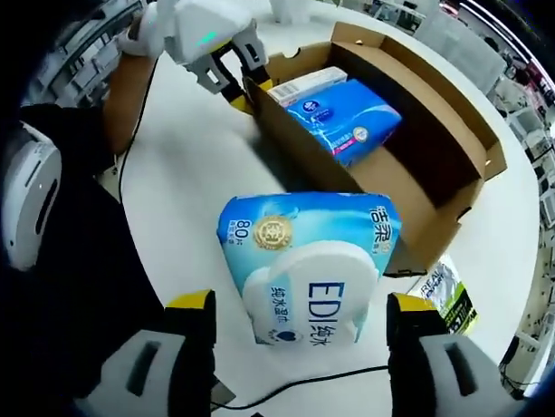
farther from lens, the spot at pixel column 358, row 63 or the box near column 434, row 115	The spot at pixel column 358, row 63.
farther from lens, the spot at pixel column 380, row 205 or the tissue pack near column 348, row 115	The tissue pack near column 348, row 115.
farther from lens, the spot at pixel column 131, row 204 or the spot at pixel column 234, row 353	The spot at pixel column 131, row 204.
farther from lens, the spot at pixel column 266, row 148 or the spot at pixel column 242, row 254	The spot at pixel column 266, row 148.
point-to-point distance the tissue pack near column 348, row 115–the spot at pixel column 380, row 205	142 mm.
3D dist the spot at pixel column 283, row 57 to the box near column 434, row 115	206 mm.
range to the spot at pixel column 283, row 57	200 mm.
